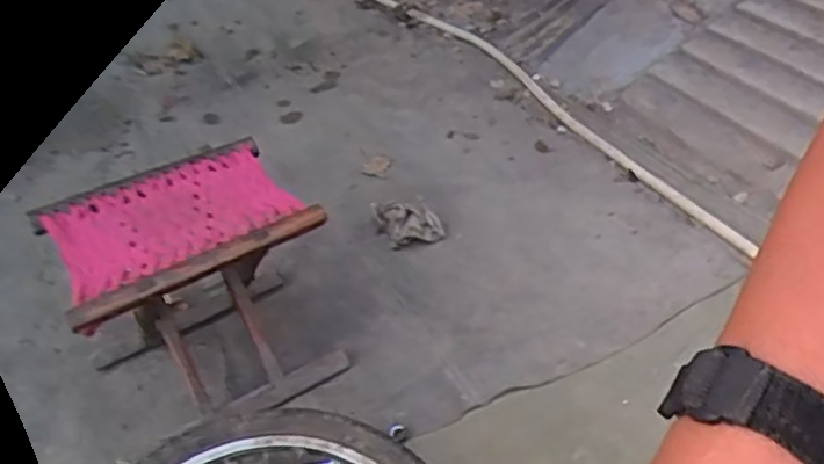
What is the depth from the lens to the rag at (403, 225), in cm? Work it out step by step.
Edge pixels: (377, 226), (444, 226)
Physical span parallel to the image plane ≈ 12.4 cm
Apparent span = 444 - 377 = 67 px
Focal length ≈ 740 px
Depth = focal length × physical span / apparent span = 740 × 12.4 / 67 = 137.0 cm
